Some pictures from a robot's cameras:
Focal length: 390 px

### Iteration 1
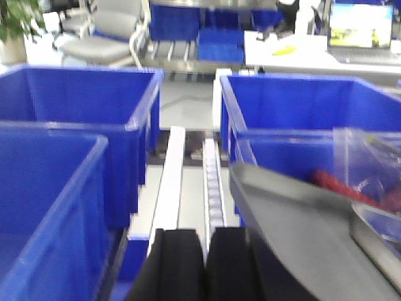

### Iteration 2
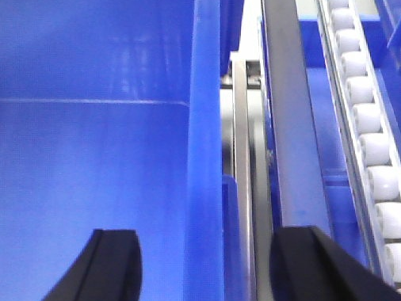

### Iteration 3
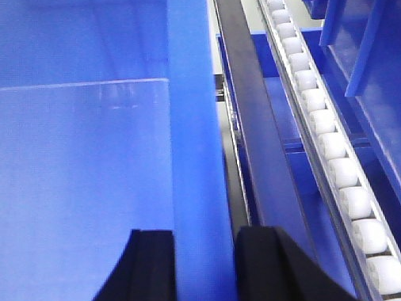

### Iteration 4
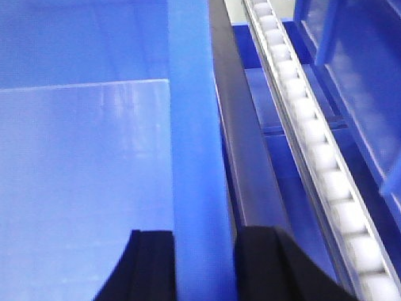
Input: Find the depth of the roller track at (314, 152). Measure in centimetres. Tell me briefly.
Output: Somewhere near 42.9 cm.
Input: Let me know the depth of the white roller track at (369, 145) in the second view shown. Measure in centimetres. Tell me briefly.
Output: Its depth is about 35.7 cm.
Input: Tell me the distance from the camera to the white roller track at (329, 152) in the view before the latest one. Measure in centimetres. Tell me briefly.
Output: It's roughly 42.7 cm from the lens.
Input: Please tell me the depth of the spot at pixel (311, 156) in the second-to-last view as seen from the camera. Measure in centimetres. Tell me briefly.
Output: Somewhere near 45.4 cm.
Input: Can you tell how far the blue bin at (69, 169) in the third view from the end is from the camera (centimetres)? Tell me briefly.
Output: Somewhere near 34.5 cm.
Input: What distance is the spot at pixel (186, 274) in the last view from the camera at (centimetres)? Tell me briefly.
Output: Close to 9.3 cm.
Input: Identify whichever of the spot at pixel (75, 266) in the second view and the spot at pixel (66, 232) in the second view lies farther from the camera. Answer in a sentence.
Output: The spot at pixel (66, 232) in the second view is more distant.
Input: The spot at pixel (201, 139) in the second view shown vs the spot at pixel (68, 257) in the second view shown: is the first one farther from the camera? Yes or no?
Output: No
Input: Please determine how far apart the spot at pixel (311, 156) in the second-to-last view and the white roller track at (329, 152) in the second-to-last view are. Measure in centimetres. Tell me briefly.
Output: About 3.0 cm.
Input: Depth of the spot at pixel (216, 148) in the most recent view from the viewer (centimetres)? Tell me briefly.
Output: Approximately 11.9 cm.
